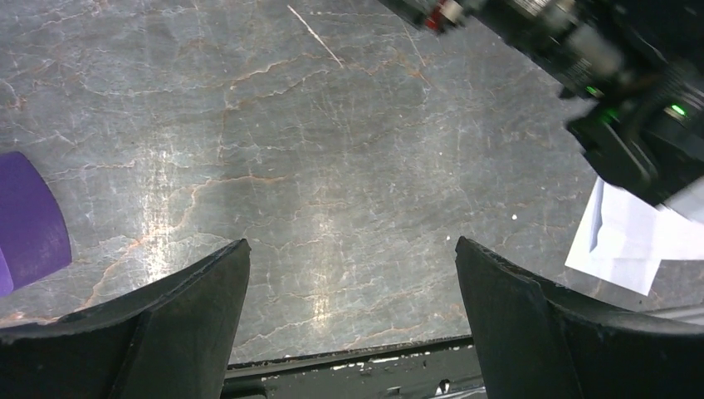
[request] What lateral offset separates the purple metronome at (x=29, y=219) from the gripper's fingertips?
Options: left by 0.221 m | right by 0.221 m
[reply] left by 0.221 m
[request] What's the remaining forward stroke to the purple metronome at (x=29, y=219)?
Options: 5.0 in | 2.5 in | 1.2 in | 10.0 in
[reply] 2.5 in
